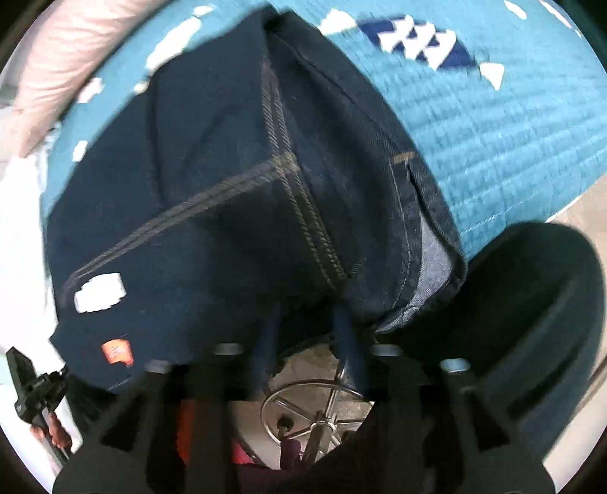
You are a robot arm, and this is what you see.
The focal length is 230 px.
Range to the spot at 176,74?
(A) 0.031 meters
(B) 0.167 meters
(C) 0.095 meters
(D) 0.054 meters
B

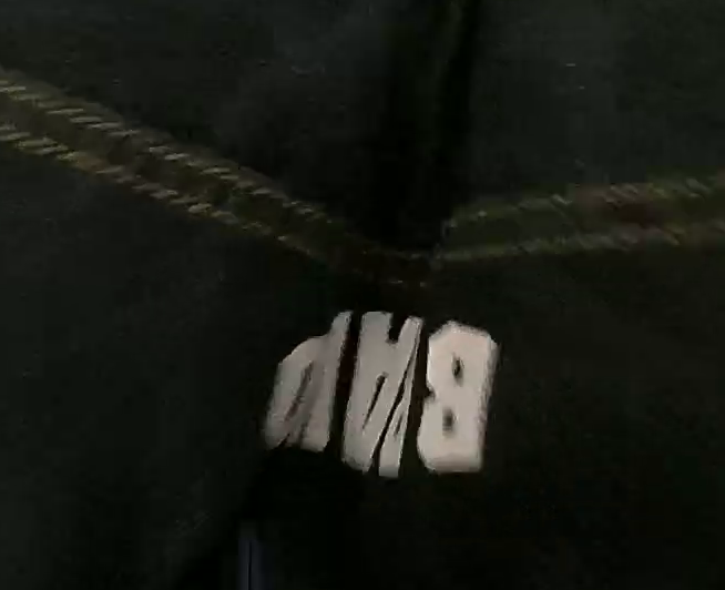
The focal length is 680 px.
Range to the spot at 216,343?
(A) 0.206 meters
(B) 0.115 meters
B

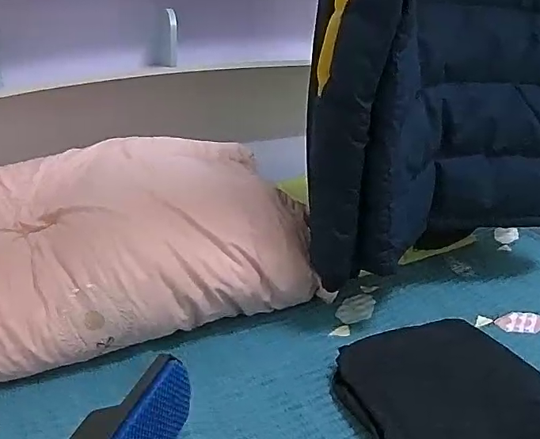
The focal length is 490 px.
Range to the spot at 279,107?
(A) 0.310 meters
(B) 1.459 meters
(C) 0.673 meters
B

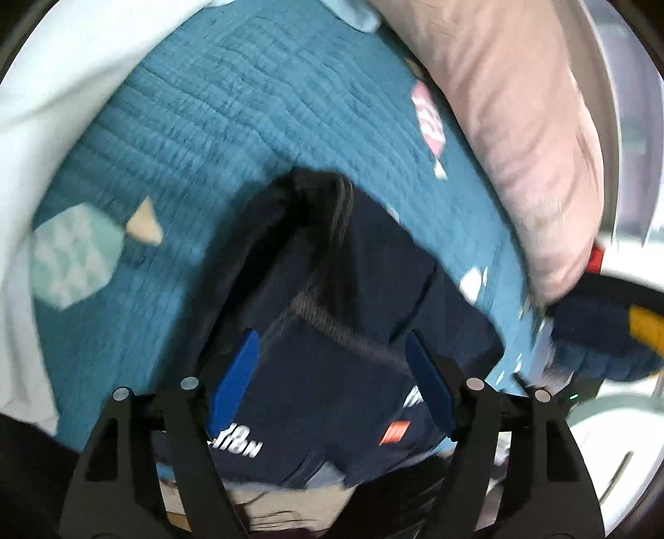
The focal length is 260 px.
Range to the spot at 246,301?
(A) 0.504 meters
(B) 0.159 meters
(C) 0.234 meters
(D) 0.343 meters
B

